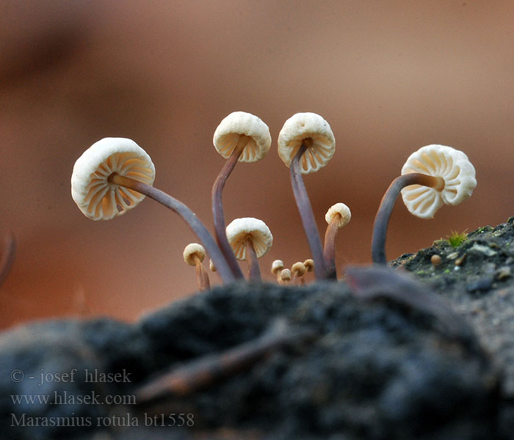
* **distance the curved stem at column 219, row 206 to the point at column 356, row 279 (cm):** 4
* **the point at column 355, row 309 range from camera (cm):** 6
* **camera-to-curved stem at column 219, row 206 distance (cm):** 10
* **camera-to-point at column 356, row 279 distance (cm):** 6
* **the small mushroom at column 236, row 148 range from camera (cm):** 10
